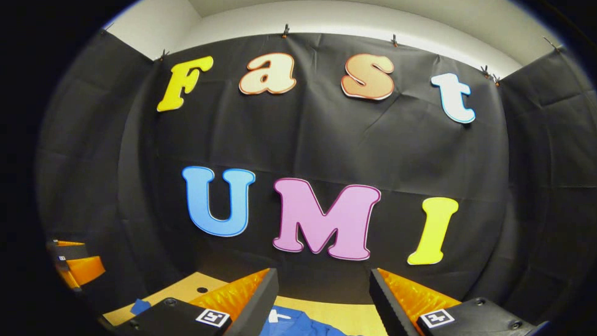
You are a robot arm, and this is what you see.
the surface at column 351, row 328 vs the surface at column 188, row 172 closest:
the surface at column 351, row 328
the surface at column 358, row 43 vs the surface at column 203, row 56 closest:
the surface at column 358, row 43
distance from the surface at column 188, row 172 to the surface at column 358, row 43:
886 mm
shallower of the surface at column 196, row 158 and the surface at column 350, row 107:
the surface at column 350, row 107
